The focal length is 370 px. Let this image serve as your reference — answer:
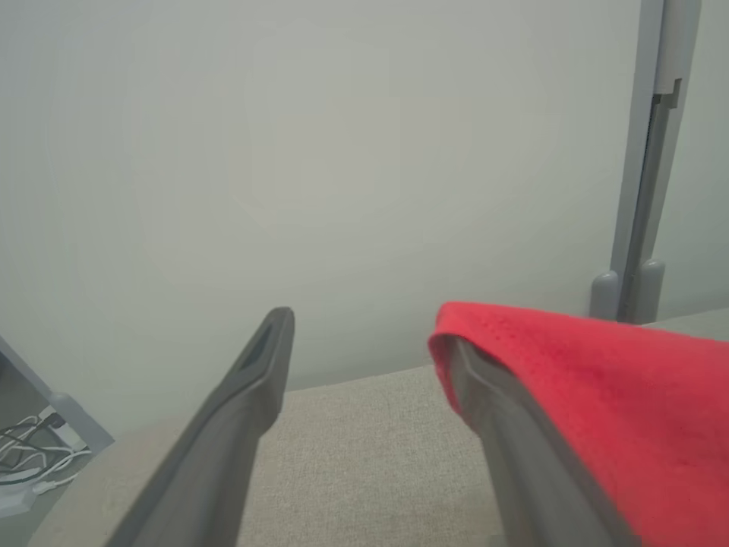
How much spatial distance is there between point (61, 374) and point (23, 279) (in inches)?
7.31

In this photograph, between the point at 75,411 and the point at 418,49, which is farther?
the point at 75,411

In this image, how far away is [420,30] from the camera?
382 mm

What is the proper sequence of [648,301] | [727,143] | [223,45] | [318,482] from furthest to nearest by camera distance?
[648,301]
[727,143]
[223,45]
[318,482]

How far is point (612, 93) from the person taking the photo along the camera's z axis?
0.420 metres

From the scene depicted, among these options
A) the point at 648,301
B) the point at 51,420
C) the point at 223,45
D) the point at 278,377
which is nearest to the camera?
the point at 278,377

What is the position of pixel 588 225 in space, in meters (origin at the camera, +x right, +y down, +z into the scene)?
(0.313, -0.067, 0.512)

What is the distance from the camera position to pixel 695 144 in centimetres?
46.1

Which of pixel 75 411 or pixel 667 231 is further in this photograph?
pixel 75 411

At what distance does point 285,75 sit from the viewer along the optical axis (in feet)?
1.309

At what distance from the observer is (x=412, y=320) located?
586 millimetres

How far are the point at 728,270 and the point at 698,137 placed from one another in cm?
25.5

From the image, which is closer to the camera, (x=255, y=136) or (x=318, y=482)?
(x=318, y=482)

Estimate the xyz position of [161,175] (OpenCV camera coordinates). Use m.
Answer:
(-0.242, -0.117, 0.447)

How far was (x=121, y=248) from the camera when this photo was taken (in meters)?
0.494

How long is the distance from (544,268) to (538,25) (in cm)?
31.6

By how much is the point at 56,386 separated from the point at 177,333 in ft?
0.826

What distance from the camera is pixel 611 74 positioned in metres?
0.409

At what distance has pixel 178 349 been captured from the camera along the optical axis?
591 millimetres

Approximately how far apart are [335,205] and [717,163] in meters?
0.518

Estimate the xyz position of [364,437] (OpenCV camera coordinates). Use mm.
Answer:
(0, 122, 282)

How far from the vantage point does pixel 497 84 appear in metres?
0.413

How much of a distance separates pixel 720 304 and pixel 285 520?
0.753m
